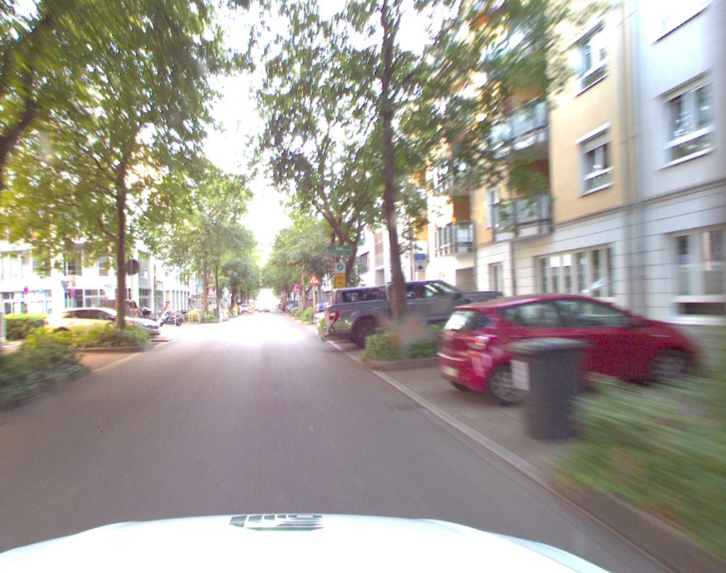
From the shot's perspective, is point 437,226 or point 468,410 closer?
point 468,410

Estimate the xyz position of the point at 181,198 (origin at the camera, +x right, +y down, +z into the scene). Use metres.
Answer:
(-7.96, -3.76, 23.69)

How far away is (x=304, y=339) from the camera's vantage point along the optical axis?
22.7 m

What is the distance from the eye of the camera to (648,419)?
4656 mm

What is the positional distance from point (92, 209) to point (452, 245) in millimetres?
14880

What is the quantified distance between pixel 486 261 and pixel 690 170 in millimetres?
11314

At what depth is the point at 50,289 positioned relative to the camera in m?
42.0

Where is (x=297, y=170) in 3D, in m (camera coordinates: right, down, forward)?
(-1.54, -2.53, 12.51)

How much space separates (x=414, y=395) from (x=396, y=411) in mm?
1460

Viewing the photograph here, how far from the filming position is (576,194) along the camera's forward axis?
57.6 ft

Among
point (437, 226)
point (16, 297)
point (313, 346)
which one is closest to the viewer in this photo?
point (313, 346)

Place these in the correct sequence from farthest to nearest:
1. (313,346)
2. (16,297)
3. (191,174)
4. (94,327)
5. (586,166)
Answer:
(16,297)
(94,327)
(313,346)
(586,166)
(191,174)

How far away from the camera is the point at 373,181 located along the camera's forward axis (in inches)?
629

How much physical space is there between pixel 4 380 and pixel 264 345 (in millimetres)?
11313

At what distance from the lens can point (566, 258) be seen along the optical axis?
1877cm

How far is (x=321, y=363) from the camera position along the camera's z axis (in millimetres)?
14160

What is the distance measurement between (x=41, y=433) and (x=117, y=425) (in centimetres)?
94

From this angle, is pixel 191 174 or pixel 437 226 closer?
pixel 191 174

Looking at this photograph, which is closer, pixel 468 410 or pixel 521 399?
pixel 521 399

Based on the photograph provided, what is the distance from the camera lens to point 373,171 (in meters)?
16.0

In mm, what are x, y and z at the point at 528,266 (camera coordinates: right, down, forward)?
(5425, -653, 20651)

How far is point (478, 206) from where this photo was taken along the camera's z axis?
82.1 ft

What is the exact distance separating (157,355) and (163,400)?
8857 millimetres
